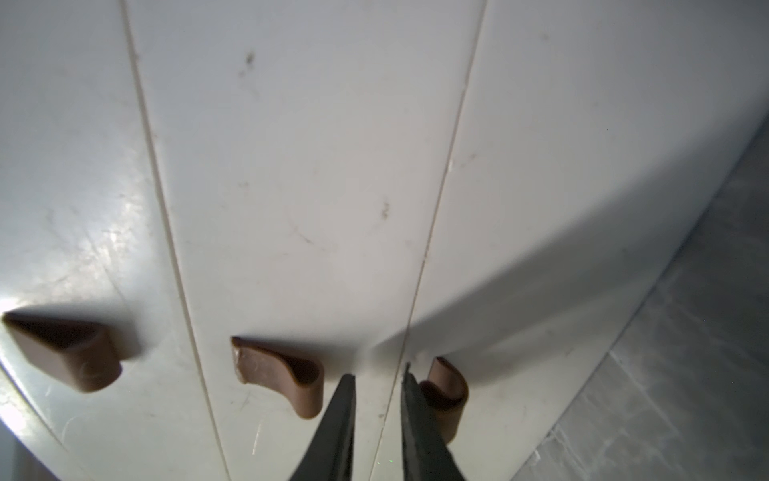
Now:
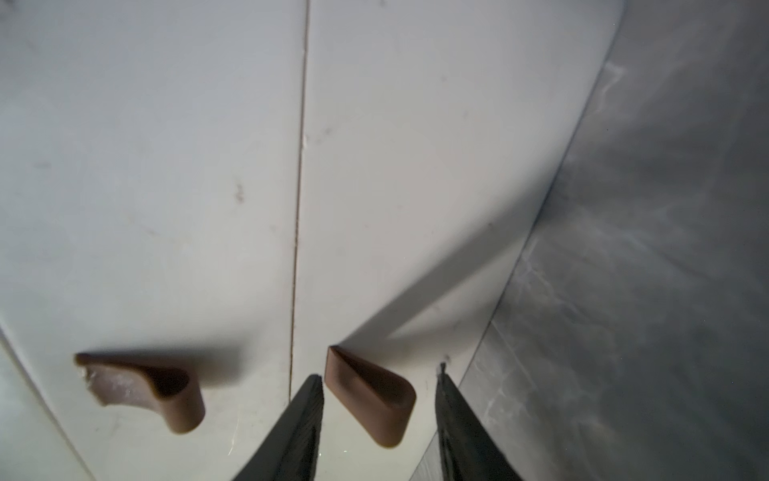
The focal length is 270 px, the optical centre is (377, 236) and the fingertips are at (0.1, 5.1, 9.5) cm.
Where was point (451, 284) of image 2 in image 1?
[569, 308]
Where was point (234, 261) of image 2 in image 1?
[368, 270]
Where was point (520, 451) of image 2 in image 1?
out of view
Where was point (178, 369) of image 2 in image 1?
[308, 361]
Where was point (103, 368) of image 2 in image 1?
[252, 351]
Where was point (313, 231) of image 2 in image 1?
[441, 247]
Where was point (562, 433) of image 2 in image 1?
out of view
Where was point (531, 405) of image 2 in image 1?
[671, 453]
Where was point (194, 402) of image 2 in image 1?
[319, 392]
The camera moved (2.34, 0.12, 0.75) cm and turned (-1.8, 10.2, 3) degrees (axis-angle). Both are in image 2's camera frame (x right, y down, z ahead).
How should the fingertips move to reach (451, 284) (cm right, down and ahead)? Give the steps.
Same point in image 1: (569, 308)
Lens distortion: small
Corrected for the turn = (569, 308) rotated by (1.8, -10.2, -3) degrees = (506, 284)
Disparity in x = 506 - 451 = 55 px
Pixels from centre = 506 - 377 = 129 px
Depth = (focal length * move right - pixels from centre * move ahead) / disparity = (270 * 2.34 - 129 * 0.75) / 55 = (631.8 - 96.75) / 55 = 535.05 / 55 = 9.7 cm
Right of the camera = (x - centre x) * depth / focal length = (451 - 377) * 9.7 / 270 = 2.7 cm
Down from the camera = (y - centre y) * depth / focal length = (284 - 236) * 9.7 / 270 = 1.7 cm
Offset = (right, down, depth) - fingertips = (2.7, 1.7, 9.7) - (0.1, 5.1, 9.5) = (2.6, -3.4, 0.2) cm
Between the fingers? no
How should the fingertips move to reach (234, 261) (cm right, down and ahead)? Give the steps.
Same point in image 1: (368, 270)
Lens distortion: small
Corrected for the turn = (368, 270) rotated by (1.8, -10.2, -3) degrees = (321, 264)
Disparity in x = 321 - 234 = 87 px
Pixels from centre = 321 - 377 = -56 px
Depth = (focal length * move right - pixels from centre * move ahead) / disparity = (270 * 2.34 - (-56) * 0.75) / 87 = (631.8 - (-42)) / 87 = 673.8 / 87 = 7.7 cm
Right of the camera = (x - centre x) * depth / focal length = (234 - 377) * 7.7 / 270 = -4.1 cm
Down from the camera = (y - centre y) * depth / focal length = (261 - 236) * 7.7 / 270 = 0.7 cm
Offset = (right, down, depth) - fingertips = (-4.1, 0.7, 7.7) - (0.1, 5.1, 9.5) = (-4.2, -4.4, -1.8) cm
Between the fingers? no
